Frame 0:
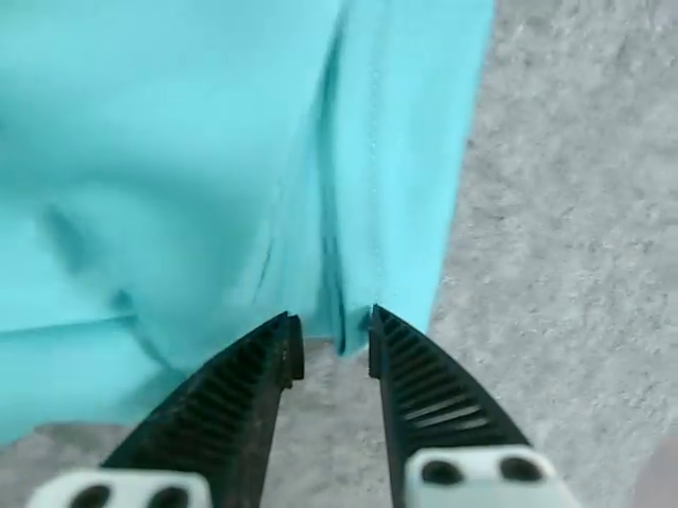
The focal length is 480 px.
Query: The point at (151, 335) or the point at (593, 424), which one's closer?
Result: The point at (151, 335) is in front.
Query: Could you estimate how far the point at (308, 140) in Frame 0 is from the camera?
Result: Depth: 11.8 cm.
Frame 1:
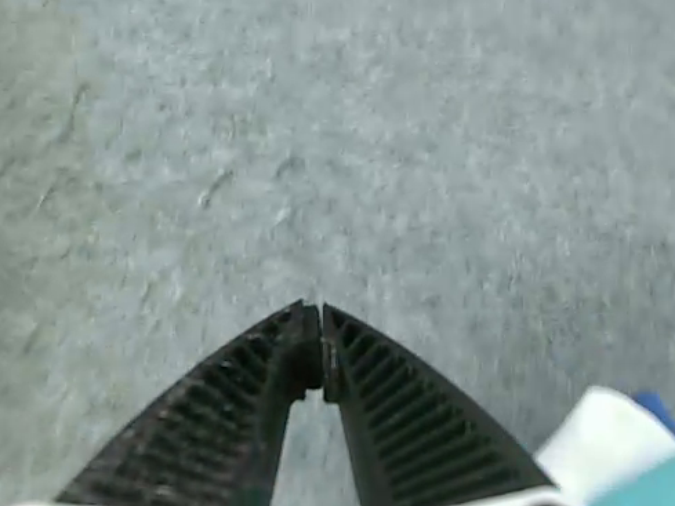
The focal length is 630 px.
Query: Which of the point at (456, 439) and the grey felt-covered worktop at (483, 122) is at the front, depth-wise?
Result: The point at (456, 439) is nearer.
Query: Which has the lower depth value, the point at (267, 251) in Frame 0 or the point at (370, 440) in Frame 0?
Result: the point at (267, 251) in Frame 0
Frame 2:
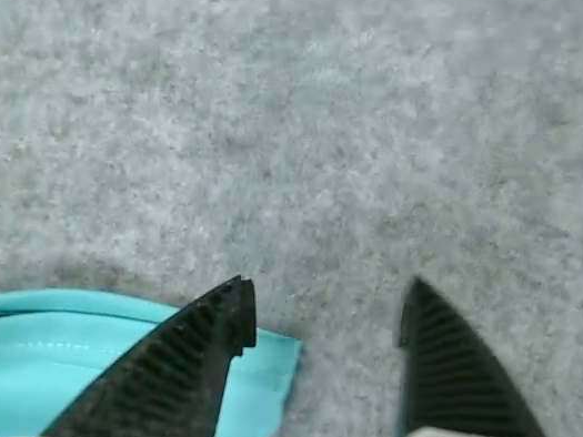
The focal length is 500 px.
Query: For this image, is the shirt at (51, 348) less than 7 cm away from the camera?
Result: No.
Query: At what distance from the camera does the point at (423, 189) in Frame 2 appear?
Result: I'd estimate 16.5 cm.
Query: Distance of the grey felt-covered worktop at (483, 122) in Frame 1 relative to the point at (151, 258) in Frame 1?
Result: Roughly 17.9 cm.
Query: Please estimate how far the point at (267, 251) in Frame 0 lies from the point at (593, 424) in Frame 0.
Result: Estimated: 20.3 cm.
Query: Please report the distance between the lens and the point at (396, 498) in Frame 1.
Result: Estimated at 8.6 cm.
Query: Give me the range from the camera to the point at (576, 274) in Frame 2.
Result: Looks like 17.3 cm.
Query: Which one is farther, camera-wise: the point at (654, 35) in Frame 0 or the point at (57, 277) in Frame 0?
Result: Looks like the point at (654, 35) in Frame 0.
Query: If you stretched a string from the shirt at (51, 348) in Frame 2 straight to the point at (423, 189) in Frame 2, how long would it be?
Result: Just about 12.0 cm.
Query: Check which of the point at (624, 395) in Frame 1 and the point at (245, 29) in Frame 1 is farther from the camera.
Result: The point at (245, 29) in Frame 1.
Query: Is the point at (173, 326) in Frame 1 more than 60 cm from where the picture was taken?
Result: No.
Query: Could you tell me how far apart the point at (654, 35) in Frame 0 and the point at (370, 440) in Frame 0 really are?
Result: I get 16.2 cm.
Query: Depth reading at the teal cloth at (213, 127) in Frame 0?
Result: The teal cloth at (213, 127) in Frame 0 sits about 10.7 cm away.
